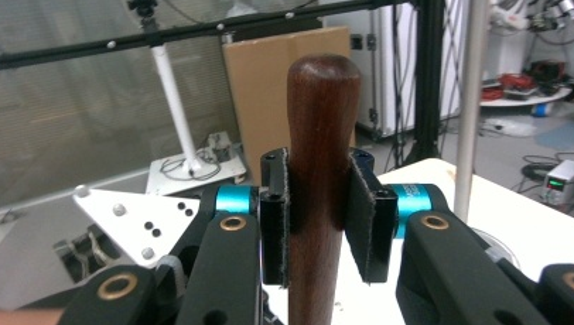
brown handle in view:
Yes
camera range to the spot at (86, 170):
2.45 metres
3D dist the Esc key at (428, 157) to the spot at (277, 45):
No Esc key in this image
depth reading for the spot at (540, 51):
2.98 metres
